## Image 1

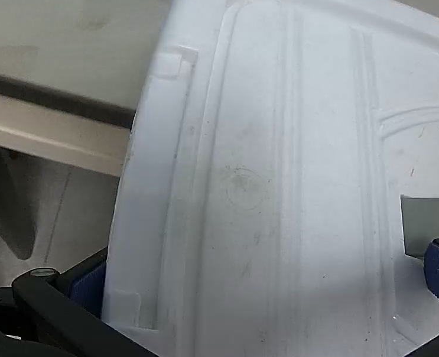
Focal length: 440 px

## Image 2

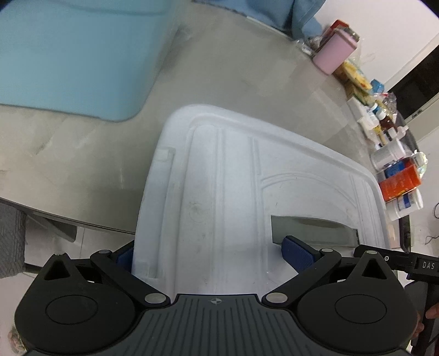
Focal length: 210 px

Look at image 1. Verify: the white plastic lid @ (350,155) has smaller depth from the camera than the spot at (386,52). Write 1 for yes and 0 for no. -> 1
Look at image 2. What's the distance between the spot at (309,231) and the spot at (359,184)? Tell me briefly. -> Approximately 141 mm.
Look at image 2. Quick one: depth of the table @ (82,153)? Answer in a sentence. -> It's 147 mm away.
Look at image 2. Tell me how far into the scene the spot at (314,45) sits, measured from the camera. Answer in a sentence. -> I'd estimate 568 mm.
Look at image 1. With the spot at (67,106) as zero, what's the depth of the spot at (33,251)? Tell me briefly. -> Approximately 629 mm.
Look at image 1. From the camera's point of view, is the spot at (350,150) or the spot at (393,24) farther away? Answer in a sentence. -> My answer is the spot at (393,24).
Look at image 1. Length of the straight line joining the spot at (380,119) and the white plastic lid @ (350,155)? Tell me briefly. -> ~21 mm
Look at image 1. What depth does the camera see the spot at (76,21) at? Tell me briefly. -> About 271 mm.
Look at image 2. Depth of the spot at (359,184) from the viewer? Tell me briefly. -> 224 mm or so.
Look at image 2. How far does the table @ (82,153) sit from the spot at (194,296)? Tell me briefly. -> About 154 mm, straight-line.
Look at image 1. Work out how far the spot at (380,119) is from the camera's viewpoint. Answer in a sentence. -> The spot at (380,119) sits about 144 mm away.
